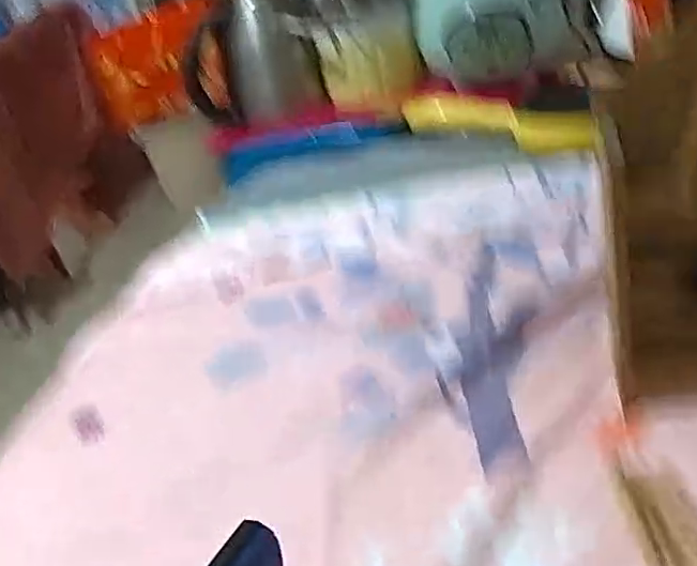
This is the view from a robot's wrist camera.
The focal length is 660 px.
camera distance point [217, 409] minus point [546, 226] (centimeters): -9.9
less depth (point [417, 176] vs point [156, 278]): point [156, 278]
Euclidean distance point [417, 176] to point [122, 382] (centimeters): 39.7
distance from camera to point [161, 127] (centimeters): 194.8
